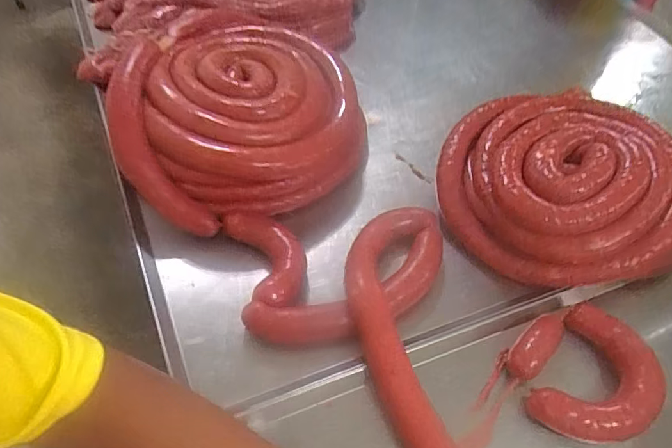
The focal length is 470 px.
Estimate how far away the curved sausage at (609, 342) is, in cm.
51.6
